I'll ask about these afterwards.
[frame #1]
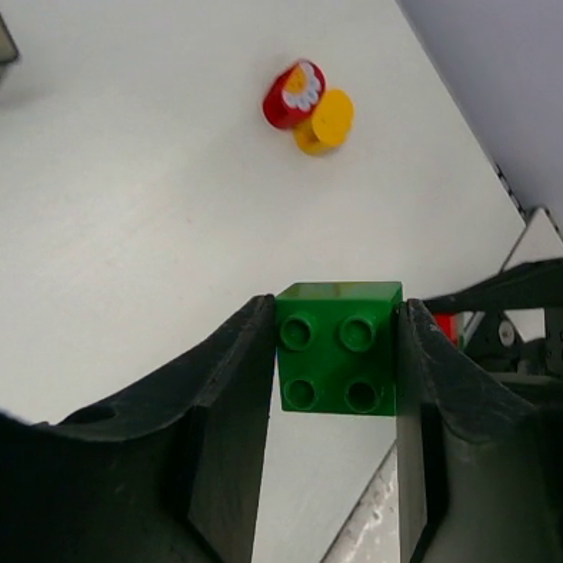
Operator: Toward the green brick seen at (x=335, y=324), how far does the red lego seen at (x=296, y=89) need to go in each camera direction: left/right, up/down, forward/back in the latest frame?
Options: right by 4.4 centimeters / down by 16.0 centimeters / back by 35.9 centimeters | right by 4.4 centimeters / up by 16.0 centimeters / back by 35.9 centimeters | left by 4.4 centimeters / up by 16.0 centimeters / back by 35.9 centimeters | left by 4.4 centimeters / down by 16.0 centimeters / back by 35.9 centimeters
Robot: right by 4.4 centimeters / down by 16.0 centimeters / back by 35.9 centimeters
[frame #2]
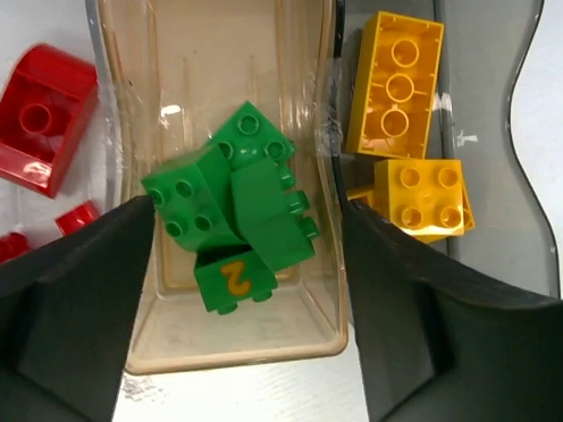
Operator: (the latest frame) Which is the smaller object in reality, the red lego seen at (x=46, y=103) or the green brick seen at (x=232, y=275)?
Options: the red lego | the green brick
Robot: the green brick
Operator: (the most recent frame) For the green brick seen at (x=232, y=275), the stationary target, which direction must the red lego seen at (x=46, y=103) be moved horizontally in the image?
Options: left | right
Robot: right
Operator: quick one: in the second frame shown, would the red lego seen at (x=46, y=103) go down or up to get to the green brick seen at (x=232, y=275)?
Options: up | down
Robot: down
